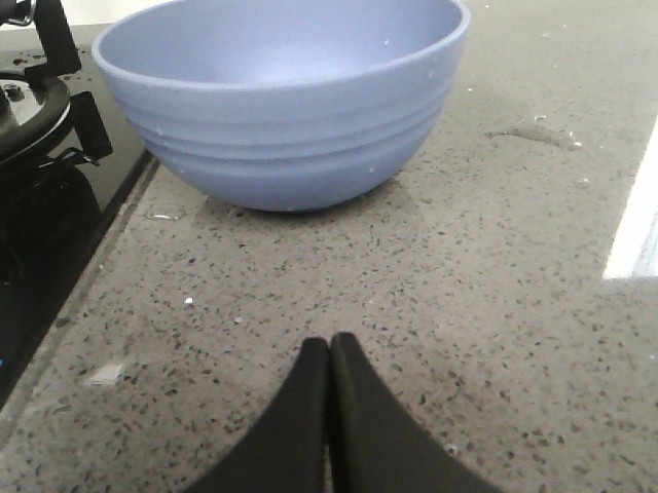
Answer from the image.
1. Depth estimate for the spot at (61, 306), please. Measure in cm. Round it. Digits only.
19
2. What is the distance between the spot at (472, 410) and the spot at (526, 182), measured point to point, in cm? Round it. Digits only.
13
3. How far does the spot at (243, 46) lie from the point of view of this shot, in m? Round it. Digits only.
0.28
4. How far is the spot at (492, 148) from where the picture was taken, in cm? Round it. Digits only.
26
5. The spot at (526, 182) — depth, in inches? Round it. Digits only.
9
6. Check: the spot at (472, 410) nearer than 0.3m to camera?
Yes
